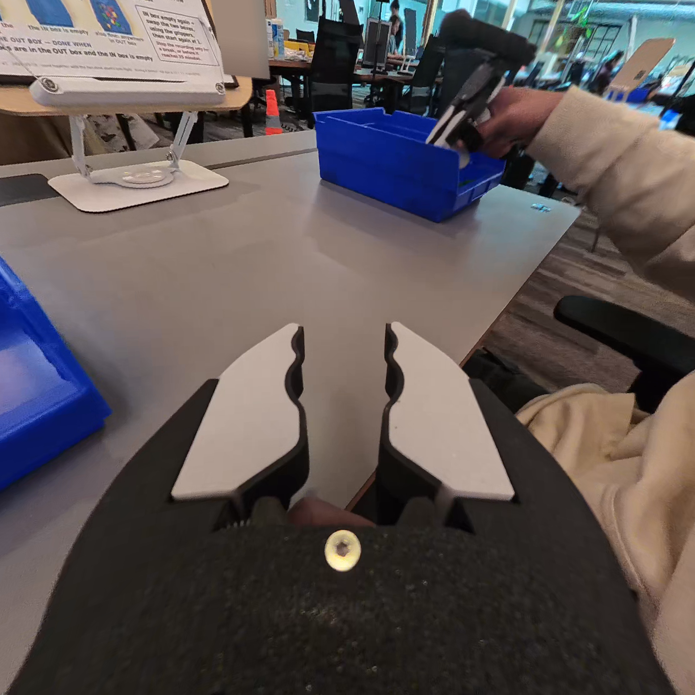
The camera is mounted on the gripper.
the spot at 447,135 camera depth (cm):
42.6
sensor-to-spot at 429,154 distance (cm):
41.3
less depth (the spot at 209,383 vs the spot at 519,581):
spot at 519,581
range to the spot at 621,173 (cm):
33.5
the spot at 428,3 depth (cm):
497.6
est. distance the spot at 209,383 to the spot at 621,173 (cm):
48.2
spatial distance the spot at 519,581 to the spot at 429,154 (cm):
48.9
